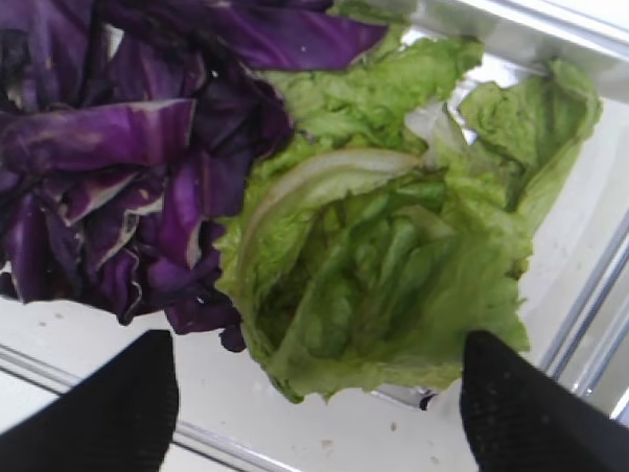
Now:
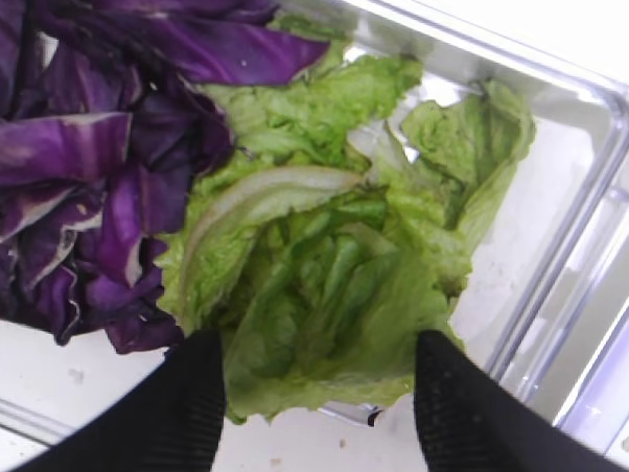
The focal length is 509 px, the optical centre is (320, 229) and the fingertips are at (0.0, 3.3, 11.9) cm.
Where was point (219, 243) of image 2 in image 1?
[277, 226]
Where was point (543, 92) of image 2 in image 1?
[612, 69]
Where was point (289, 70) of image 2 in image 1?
[348, 54]
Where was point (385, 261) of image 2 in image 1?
[443, 244]
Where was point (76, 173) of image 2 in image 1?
[142, 158]
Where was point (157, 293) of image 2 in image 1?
[214, 276]
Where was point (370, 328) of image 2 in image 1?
[433, 312]
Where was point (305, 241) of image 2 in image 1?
[363, 224]
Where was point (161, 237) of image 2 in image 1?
[220, 221]
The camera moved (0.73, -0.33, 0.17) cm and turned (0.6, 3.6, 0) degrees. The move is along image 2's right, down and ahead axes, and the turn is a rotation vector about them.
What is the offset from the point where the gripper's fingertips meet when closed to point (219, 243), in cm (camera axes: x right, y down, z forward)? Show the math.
Match in image 1: (277, 226)
Lens distortion: small
With the camera's turn undone = (277, 226) rotated by (-0.6, -3.6, 0) degrees = (245, 231)
Parallax in x = 245 − 219 = 26 px
Pixels from centre = 245 − 320 = -75 px
Depth = (focal length × move right − pixels from centre × move ahead) / parallax = (509 × 0.73 − (-75) × 0.17) / 26 = (371.57 − (-12.75)) / 26 = 384.32 / 26 = 14.8 cm
Right of the camera = (x − centre x) × depth / focal length = (219 − 320) × 14.8 / 509 = -2.9 cm
Down from the camera = (y − centre y) × depth / focal length = (243 − 229) × 14.8 / 509 = 0.4 cm
From the fingertips = (right, down, depth) − fingertips = (-2.9, 0.4, 14.8) − (0.0, 3.3, 11.9) = (-2.9, -2.9, 2.9) cm
Between the fingers? no
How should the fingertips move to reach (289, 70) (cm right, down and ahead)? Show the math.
Match in image 1: (348, 54)
Lens distortion: small
With the camera's turn undone = (348, 54) rotated by (-0.6, -3.6, 0) degrees = (316, 60)
Parallax in x = 316 − 289 = 27 px
Pixels from centre = 316 − 320 = -4 px
Depth = (focal length × move right − pixels from centre × move ahead) / parallax = (509 × 0.73 − (-4) × 0.17) / 27 = (371.57 − (-0.68)) / 27 = 372.25 / 27 = 13.8 cm
Right of the camera = (x − centre x) × depth / focal length = (289 − 320) × 13.8 / 509 = -0.8 cm
Down from the camera = (y − centre y) × depth / focal length = (70 − 229) × 13.8 / 509 = -4.3 cm
From the fingertips = (right, down, depth) − fingertips = (-0.8, -4.3, 13.8) − (0.0, 3.3, 11.9) = (-0.8, -7.6, 1.9) cm
Between the fingers? no
